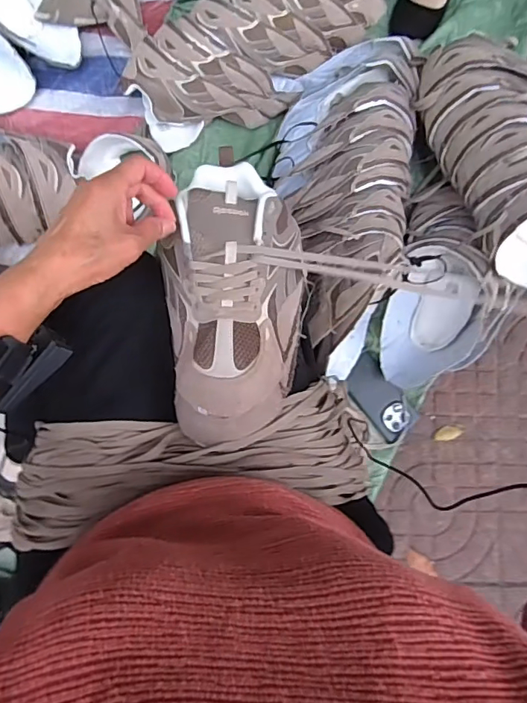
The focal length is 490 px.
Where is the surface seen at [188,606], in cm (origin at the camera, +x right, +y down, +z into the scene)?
(-3.6, 12.1, 24.4)

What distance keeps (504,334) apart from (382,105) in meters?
0.48

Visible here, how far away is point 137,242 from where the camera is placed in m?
0.36

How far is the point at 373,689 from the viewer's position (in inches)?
8.82

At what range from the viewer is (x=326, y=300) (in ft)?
2.41

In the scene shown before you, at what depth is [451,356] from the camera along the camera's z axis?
31.45 inches

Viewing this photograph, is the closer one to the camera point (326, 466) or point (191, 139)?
point (326, 466)

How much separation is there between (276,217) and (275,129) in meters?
0.46

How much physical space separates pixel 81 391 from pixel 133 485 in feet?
0.37

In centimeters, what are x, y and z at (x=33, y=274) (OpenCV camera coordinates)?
(-15.6, -5.3, 31.6)

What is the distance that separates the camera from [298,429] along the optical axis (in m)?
0.47

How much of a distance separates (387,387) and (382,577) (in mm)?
628

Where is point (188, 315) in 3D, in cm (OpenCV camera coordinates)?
(-7.1, -3.5, 45.8)

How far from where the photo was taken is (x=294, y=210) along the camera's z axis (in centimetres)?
78.8

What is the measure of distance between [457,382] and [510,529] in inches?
10.52

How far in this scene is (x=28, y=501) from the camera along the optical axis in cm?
44.8

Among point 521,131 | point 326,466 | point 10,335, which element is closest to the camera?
point 10,335

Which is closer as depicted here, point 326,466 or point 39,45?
point 326,466

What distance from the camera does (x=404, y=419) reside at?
89.2 centimetres

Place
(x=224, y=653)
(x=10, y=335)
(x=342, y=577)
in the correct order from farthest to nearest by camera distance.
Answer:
(x=10, y=335) > (x=342, y=577) > (x=224, y=653)

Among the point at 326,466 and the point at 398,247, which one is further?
the point at 398,247

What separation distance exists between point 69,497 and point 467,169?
0.67 m

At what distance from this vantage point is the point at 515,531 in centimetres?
92.6
